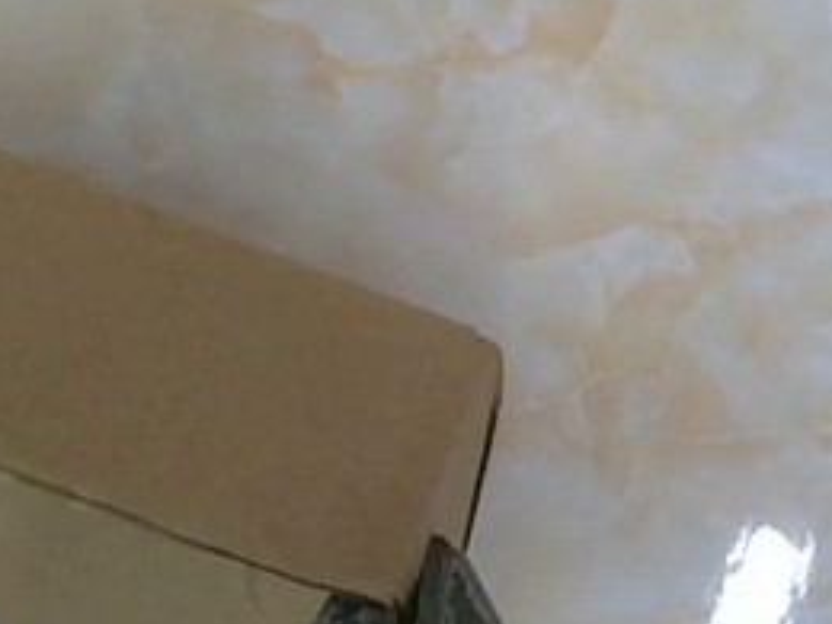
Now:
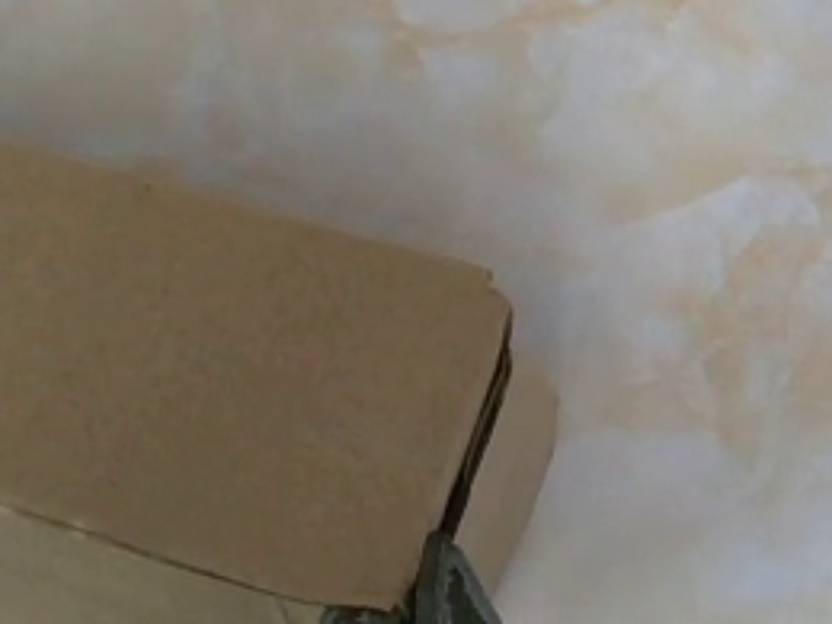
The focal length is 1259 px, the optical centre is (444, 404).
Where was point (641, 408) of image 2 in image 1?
[523, 431]
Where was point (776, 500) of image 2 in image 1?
[641, 525]
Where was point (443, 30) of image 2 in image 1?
[361, 64]
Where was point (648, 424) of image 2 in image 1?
[528, 447]
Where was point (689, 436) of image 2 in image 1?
[566, 461]
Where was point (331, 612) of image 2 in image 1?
on the gripper
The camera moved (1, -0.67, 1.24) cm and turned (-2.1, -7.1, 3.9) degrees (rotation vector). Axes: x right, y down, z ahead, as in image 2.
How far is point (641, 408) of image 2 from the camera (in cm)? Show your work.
In image 1: (523, 431)
Lens distortion: small
Corrected for the turn = (523, 431) rotated by (2.1, 7.1, -3.9) degrees = (682, 374)
Shift in x = 682 - 641 = 41 px
Pixels from centre = 682 - 444 = 238 px
Depth = (focal length * move right - pixels from centre * move ahead) / shift = (1259 * 1 - 238 * 1.24) / 41 = (1259 - 295.12) / 41 = 963.88 / 41 = 23.5 cm
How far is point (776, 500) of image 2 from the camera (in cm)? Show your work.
In image 1: (641, 525)
Lens distortion: small
Corrected for the turn = (641, 525) rotated by (2.1, 7.1, -3.9) degrees = (810, 462)
Shift in y = 462 - 500 = -38 px
Pixels from centre = 462 - 404 = 58 px
Depth = (focal length * move down - pixels from centre * move ahead) / shift = (1259 * (-0.67) - 58 * 1.24) / (-38) = (-843.53 - 71.92) / (-38) = -915.45 / (-38) = 24.1 cm
